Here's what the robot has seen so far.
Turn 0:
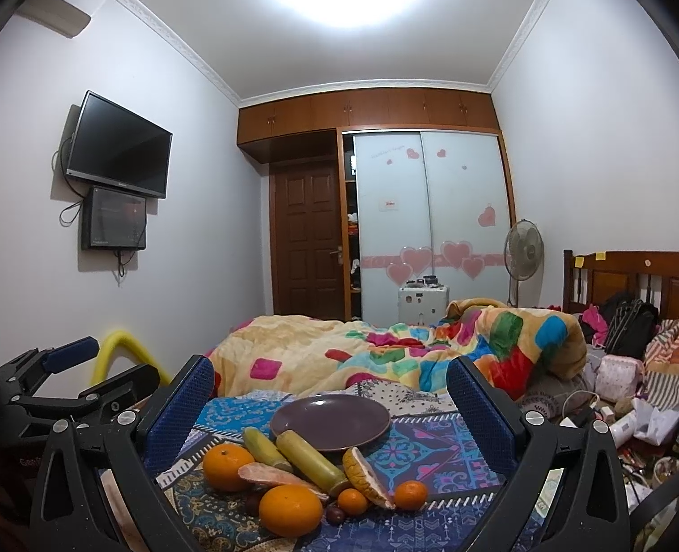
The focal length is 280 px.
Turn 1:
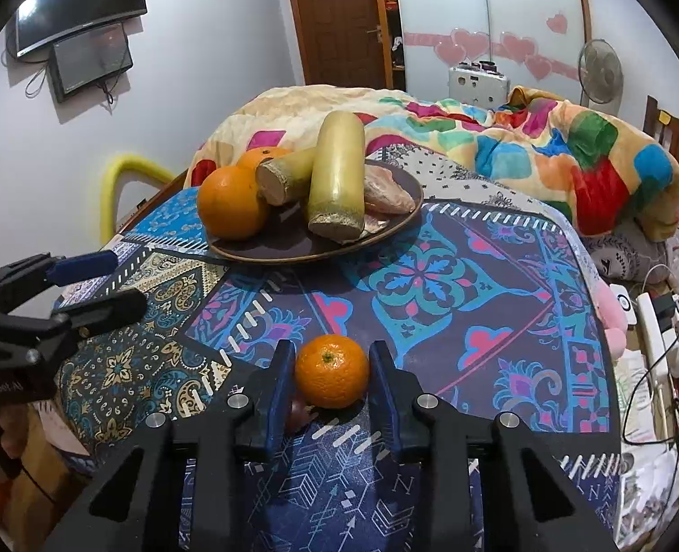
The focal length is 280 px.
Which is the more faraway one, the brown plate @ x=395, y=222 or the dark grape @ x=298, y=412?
The brown plate

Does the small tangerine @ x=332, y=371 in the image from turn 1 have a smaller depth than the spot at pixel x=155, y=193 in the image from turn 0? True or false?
True

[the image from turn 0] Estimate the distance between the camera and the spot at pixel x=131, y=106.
3.3 ft

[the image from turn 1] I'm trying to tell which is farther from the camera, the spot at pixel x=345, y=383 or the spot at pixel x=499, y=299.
The spot at pixel x=499, y=299

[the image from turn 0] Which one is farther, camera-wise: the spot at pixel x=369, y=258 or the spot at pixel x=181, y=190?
The spot at pixel x=369, y=258

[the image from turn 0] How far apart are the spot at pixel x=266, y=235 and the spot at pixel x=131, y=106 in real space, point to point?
6.9 ft

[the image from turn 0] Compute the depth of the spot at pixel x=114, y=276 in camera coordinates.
3.5 ft

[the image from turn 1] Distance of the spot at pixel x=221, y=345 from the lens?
0.5 ft

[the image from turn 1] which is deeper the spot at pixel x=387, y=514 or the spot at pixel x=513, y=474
The spot at pixel x=387, y=514

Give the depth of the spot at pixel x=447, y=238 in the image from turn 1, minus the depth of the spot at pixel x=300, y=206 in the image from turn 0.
-9.0 ft

